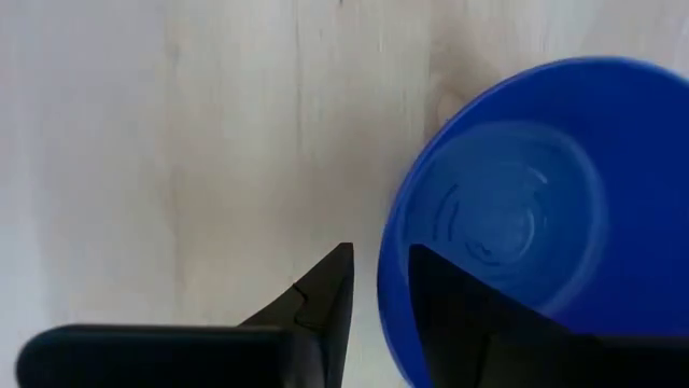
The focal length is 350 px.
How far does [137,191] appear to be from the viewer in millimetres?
128

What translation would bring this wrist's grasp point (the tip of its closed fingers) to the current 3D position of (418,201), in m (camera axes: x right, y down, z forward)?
(0.017, -0.018, 0.024)

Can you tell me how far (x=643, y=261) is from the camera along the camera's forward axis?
0.424 ft

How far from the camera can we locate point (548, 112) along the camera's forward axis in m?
0.12

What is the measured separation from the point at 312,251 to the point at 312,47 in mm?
77

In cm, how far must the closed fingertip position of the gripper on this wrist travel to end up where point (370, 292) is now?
4.2

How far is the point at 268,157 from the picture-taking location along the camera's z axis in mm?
132

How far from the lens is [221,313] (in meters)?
0.14

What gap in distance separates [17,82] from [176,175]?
0.06m

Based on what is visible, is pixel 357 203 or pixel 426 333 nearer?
pixel 426 333

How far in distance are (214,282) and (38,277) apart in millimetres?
64

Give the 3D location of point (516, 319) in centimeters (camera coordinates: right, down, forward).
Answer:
(3.0, 2.2, 6.1)

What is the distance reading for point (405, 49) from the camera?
13.1 centimetres

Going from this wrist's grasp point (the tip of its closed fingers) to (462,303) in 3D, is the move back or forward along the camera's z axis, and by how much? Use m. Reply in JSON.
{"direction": "back", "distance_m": 0.041}

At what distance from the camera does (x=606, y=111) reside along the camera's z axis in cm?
11.6

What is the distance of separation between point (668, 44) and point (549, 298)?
0.12 meters

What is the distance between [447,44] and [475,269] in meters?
0.09

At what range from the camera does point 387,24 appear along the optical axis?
0.13 m

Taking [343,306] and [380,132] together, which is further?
[380,132]

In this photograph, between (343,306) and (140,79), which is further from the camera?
(140,79)

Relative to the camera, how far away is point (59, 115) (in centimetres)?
12.1

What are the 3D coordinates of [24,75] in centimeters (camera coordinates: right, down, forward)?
(-11.0, -4.1, 11.8)

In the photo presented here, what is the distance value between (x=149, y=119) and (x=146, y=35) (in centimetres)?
2.9

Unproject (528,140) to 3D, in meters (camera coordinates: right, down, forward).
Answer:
(0.068, -0.022, 0.131)

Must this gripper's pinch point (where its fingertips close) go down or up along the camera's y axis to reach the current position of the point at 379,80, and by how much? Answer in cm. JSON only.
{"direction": "up", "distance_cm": 6.3}
